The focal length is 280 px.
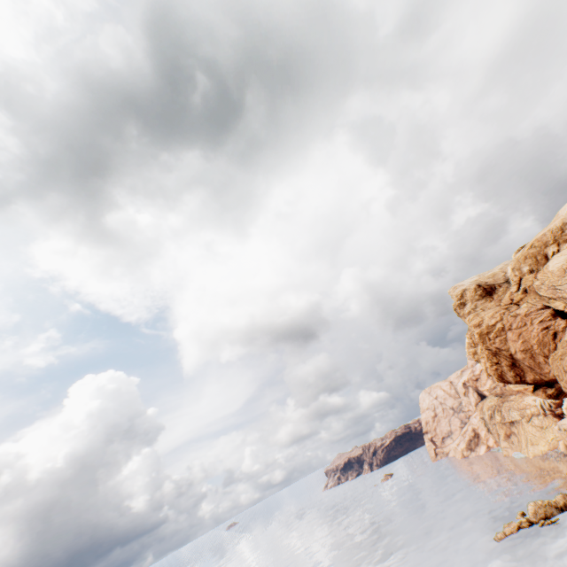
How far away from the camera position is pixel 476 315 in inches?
2266

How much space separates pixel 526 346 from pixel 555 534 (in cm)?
3273

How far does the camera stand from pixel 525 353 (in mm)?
45344

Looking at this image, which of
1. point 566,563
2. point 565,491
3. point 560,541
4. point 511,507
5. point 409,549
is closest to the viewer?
point 566,563

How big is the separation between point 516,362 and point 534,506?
30450 millimetres

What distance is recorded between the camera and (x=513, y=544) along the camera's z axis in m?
50.5

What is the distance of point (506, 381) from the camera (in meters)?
51.3

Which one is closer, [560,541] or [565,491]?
[560,541]

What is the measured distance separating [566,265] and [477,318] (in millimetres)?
16441

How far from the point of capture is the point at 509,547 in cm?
5034

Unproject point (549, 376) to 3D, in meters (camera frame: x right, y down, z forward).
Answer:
(41.32, 14.37, 44.00)

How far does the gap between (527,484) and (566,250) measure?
2311 inches

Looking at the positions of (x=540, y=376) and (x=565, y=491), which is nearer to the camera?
(x=540, y=376)

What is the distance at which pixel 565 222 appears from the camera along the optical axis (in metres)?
47.8

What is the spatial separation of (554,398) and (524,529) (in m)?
27.6

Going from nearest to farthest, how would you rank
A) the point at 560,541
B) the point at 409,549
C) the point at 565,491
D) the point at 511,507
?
the point at 560,541
the point at 565,491
the point at 511,507
the point at 409,549

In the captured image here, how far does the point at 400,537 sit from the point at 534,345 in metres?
66.9

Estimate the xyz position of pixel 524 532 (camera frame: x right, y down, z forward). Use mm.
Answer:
(44119, 45744, 52000)

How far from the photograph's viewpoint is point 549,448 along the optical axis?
78.9 metres

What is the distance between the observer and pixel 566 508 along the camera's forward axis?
51.8 metres

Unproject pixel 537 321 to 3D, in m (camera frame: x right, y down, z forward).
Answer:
(39.56, 5.87, 44.19)

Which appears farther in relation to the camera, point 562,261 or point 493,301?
point 493,301

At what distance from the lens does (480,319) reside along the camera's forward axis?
55938mm
